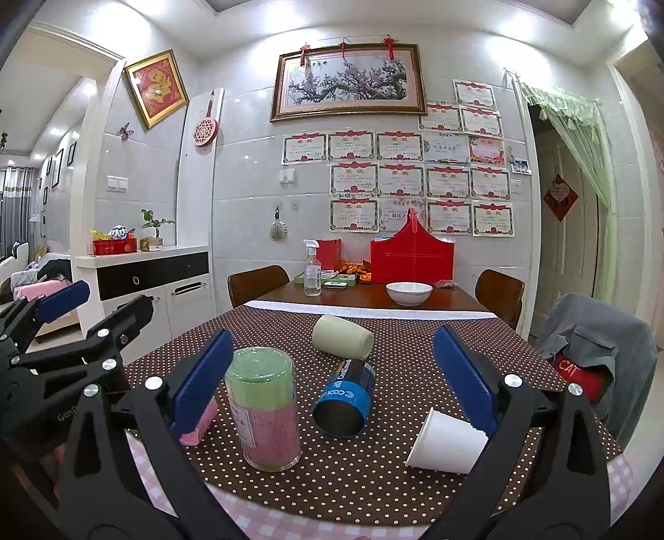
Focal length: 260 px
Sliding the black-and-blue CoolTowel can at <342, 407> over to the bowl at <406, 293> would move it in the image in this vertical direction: up.
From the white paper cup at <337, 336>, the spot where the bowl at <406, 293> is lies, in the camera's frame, 238 millimeters right, 30 millimeters up and 355 millimeters forward.
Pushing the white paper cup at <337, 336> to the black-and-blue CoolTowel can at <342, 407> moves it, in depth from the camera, closer
